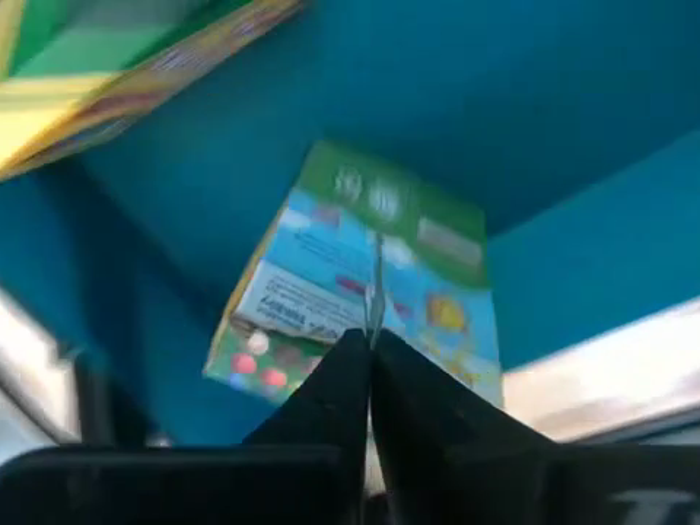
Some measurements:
**Question:** What's the z-distance of the surface at <525, 406> from the camera?
**Answer:** 253 mm

**Question:** how far is it the surface at <586, 247> to the surface at <321, 315>
**Answer:** 93 mm

**Question:** Which one's further back, the surface at <321, 315> or the surface at <26, 266>?
**Answer:** The surface at <26, 266>

**Question:** Find which of the surface at <242, 32> and the surface at <371, 178> lies farther from the camera.
**Answer:** The surface at <371, 178>

**Question:** What's the length of the vector from the surface at <525, 406> to the surface at <242, 32>?
**Answer:** 222 mm

**Question:** Tell me how far it is between the surface at <26, 266> and the surface at <414, 66>.
**Answer:** 157 mm

**Question:** i need the depth for the surface at <586, 247>
**Answer:** 156 mm

